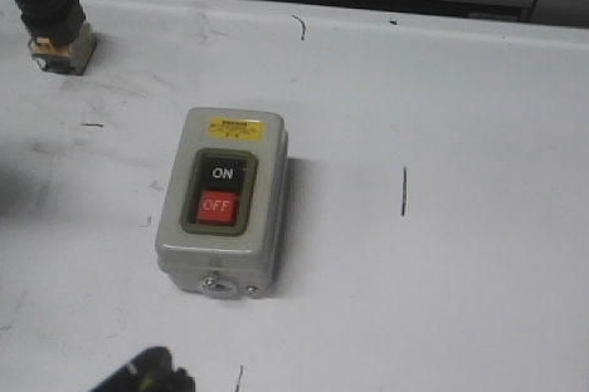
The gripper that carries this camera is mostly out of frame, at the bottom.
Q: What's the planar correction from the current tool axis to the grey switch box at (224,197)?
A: left 3.3 in / down 1.3 in
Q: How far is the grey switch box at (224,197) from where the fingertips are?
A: ~8.9 in
